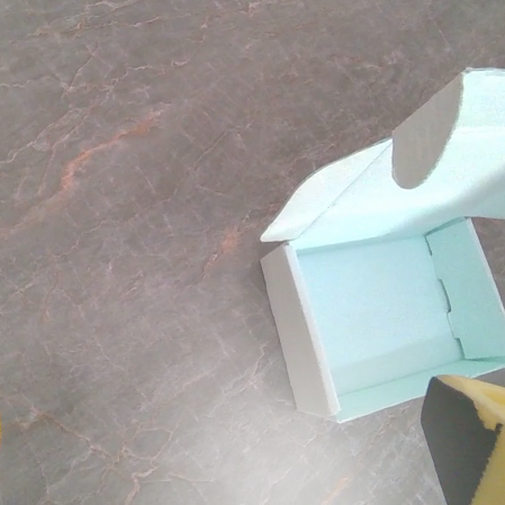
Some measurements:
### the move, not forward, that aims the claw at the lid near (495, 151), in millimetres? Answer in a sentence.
Lining up the fingers on the lid near (495, 151) means moving them 127 millimetres right and 21 millimetres up.

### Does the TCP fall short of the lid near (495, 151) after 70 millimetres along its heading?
yes

